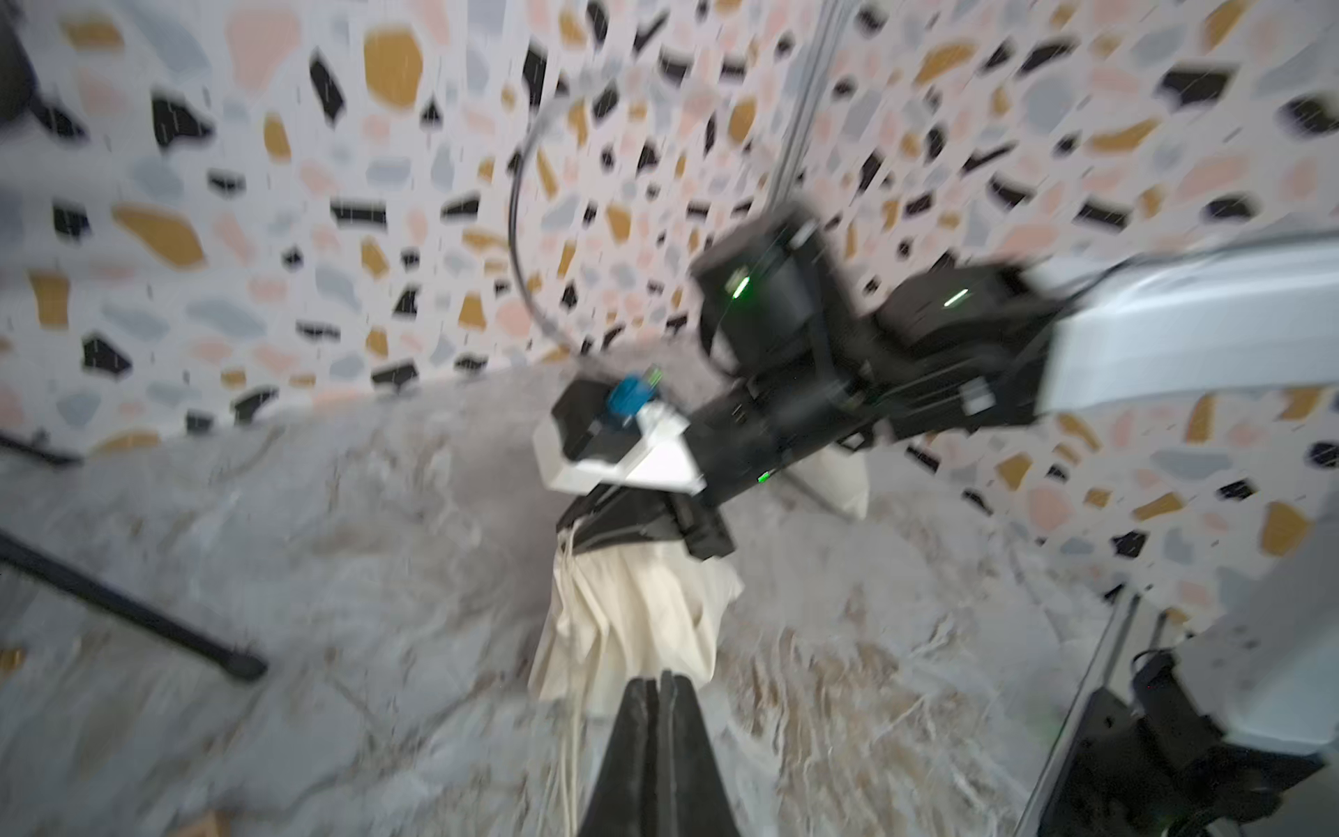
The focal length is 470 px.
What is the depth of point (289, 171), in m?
0.441
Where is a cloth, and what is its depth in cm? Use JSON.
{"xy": [639, 600], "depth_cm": 31.0}
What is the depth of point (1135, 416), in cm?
59.7
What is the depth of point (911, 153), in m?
0.701
